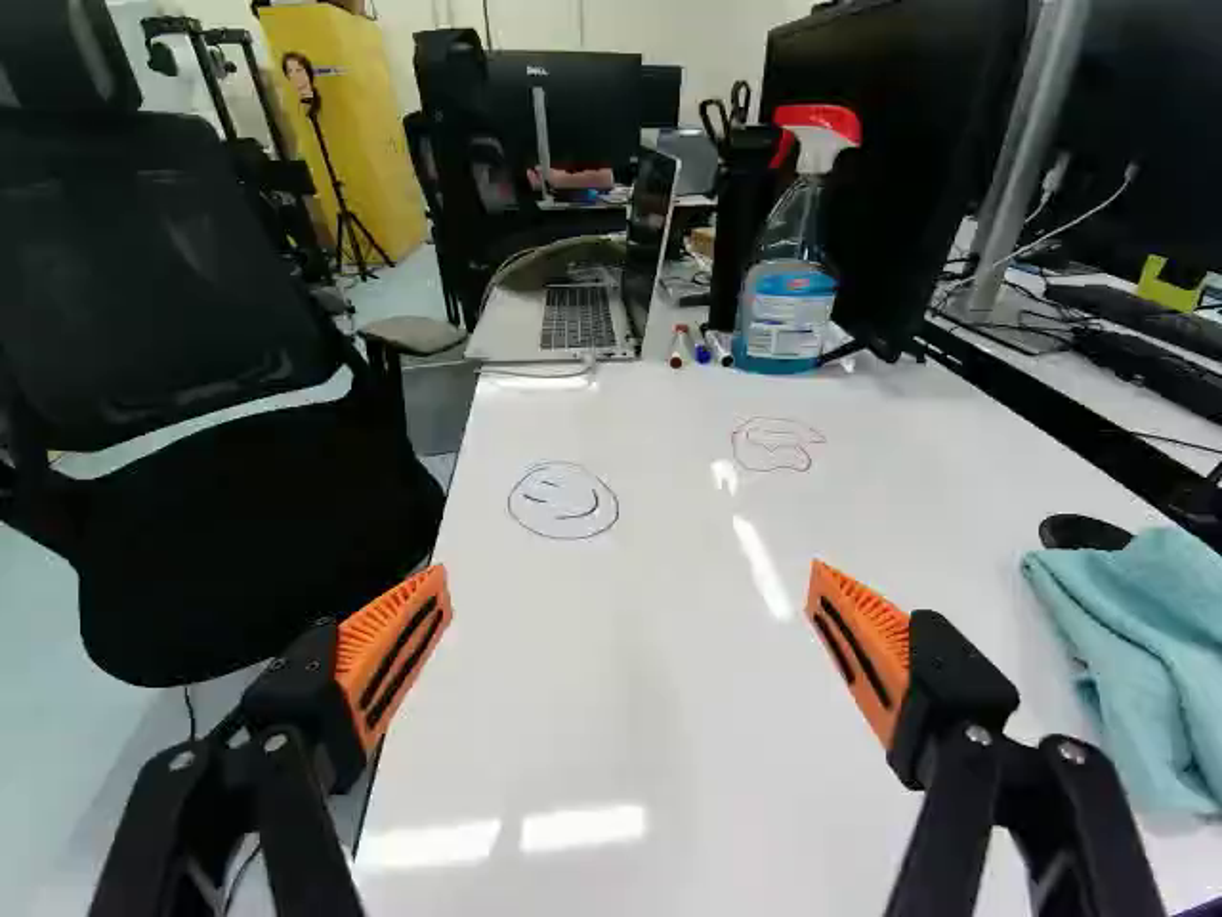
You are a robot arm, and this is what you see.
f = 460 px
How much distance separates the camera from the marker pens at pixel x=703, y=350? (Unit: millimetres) I'd say 599 mm.
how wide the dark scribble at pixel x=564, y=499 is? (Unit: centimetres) 9.0 cm
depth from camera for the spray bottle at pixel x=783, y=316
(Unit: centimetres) It's about 53.0 cm away.
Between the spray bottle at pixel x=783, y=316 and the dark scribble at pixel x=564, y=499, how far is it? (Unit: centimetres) It's about 34.4 cm.
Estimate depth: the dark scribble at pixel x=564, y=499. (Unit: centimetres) Maybe 38.3 cm.
